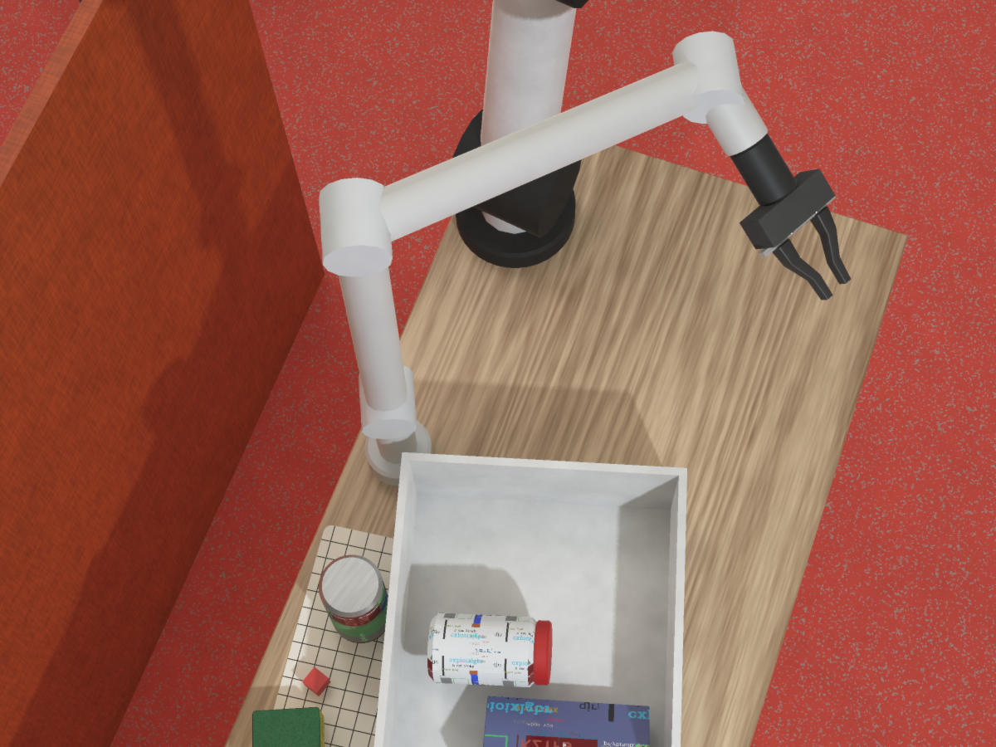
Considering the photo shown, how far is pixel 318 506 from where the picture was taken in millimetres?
2586

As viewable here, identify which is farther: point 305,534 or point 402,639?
point 305,534

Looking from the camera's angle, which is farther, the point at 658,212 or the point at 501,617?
the point at 658,212

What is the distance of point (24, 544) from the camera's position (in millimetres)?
1903

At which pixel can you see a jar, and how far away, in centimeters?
(490, 650), 165.9 centimeters

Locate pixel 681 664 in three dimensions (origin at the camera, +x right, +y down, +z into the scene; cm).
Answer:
(18.3, 29.0, 163.5)

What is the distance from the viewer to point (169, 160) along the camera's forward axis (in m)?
1.951

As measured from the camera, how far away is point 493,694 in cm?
174.5

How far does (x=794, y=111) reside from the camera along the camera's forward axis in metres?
2.841

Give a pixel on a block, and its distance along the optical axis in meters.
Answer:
[316,681], 1.737 meters

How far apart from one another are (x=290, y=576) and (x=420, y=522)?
30.54 inches

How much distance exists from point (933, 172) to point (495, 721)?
1503 millimetres

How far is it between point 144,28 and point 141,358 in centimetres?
47.0

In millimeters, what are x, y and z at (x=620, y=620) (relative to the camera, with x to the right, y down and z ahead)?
(132, 267, 1772)

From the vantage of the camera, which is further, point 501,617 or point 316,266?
point 316,266

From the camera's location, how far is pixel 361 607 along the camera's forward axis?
1663mm

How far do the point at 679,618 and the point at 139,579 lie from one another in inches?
38.38

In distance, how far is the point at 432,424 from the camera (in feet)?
6.132

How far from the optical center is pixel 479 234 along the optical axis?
1.921 m
